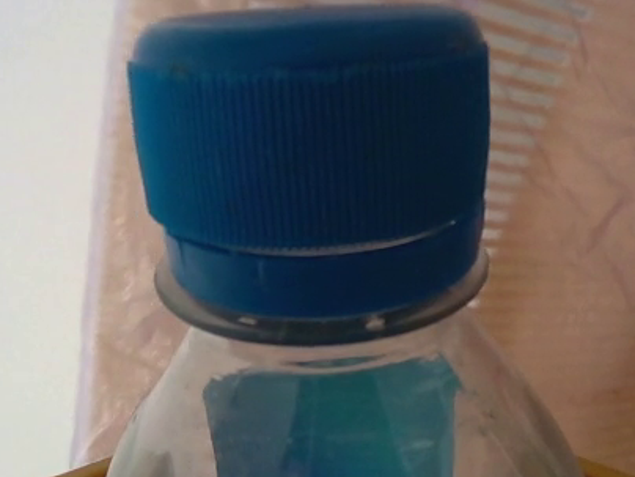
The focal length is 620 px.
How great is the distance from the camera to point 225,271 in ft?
0.23

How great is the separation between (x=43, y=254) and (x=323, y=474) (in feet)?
0.74

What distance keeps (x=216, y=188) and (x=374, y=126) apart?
1.7cm

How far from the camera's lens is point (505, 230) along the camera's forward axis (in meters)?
0.17

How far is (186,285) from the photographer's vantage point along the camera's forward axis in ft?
0.24

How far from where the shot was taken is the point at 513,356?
0.622 ft

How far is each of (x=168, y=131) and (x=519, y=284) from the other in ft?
0.46

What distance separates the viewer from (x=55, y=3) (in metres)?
0.22

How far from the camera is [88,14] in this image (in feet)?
0.75

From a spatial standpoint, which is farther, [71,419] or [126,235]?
[71,419]

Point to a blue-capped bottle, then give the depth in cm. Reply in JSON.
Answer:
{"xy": [308, 166], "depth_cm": 6.2}

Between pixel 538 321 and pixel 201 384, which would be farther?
pixel 538 321

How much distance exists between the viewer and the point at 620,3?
0.478ft

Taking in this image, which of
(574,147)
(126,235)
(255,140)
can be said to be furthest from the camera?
(574,147)

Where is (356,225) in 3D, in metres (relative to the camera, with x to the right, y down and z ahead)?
(0.004, -0.001, 0.065)

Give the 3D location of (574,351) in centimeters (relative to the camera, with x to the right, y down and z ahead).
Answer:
(8.5, 3.7, 20.0)

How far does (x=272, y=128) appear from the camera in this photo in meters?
0.06

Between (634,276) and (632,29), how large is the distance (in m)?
0.08
